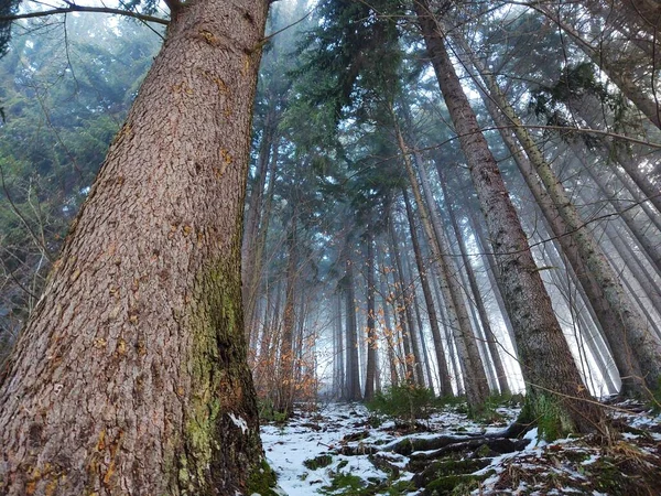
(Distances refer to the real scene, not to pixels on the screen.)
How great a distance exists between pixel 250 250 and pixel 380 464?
5644mm

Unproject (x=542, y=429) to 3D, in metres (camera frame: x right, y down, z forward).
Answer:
(1.76, 1.50, 2.80)

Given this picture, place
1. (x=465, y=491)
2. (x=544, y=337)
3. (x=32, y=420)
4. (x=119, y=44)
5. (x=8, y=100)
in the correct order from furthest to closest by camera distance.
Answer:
(x=119, y=44)
(x=8, y=100)
(x=544, y=337)
(x=465, y=491)
(x=32, y=420)

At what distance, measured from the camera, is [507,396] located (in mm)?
7461

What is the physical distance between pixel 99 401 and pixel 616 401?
654cm

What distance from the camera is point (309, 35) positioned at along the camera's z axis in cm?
923

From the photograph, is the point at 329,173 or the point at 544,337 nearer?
the point at 544,337

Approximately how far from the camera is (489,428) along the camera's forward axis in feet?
14.0

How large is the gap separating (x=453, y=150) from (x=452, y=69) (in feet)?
36.0

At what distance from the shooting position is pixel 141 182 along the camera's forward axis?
5.04 ft

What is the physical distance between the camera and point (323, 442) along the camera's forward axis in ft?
12.6

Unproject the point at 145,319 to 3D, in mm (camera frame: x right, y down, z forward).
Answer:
(-667, 257, 1221)

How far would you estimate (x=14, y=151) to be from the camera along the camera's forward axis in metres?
12.2

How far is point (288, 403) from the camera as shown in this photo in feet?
21.9

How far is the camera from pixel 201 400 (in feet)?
4.09

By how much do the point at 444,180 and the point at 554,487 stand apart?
15.4 m

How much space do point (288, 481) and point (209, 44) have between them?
297 centimetres

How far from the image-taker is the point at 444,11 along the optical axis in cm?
456

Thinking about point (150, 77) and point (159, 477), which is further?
point (150, 77)

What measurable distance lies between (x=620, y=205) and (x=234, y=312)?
1666cm

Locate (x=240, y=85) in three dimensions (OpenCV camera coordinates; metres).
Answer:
(-0.59, -1.06, 2.21)

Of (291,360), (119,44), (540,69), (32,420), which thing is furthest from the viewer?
(119,44)

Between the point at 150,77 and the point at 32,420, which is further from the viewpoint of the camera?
the point at 150,77
